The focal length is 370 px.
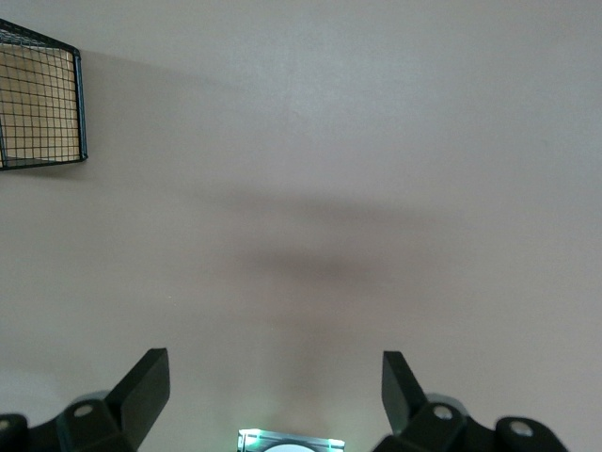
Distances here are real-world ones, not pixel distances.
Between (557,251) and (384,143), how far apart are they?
1.044 ft

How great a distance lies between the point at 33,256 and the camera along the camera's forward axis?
59.3cm

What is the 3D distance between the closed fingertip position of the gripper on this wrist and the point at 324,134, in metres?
0.41

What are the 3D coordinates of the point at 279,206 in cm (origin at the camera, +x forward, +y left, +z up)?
(55.5, 3.6, 3.2)

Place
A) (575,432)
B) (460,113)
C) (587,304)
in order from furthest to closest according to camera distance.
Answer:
(575,432), (587,304), (460,113)

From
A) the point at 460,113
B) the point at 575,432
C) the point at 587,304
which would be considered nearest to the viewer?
the point at 460,113

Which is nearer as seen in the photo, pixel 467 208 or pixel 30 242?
pixel 467 208

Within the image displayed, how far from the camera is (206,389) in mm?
641

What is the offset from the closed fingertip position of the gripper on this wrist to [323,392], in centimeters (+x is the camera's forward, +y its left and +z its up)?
(46.9, -4.5, -22.7)

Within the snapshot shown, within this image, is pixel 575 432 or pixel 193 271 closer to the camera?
pixel 193 271

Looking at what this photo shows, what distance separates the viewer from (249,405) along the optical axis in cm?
64.6

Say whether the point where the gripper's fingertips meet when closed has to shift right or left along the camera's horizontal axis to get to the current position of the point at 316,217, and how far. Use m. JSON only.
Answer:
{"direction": "right", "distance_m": 0.031}

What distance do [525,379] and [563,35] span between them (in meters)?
0.53

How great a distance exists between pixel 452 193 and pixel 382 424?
16.63 inches

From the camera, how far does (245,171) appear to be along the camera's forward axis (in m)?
0.54

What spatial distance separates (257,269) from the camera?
22.91 inches

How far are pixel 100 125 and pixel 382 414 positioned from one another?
0.66 meters

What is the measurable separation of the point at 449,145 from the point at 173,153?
405 millimetres

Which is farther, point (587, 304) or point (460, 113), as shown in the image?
point (587, 304)

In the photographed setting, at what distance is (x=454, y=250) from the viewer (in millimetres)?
561

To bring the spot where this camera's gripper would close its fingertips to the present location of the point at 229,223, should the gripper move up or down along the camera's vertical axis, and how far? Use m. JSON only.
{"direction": "up", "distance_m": 0.066}

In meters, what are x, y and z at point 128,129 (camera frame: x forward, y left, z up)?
(0.536, 0.259, 0.145)

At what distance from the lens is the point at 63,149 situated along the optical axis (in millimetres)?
527

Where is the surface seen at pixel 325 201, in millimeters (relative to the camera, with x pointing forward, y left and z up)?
(551, -34, 38)

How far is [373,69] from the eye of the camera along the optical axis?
1.648ft

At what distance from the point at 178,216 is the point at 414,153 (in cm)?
36.9

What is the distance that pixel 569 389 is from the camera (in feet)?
2.01
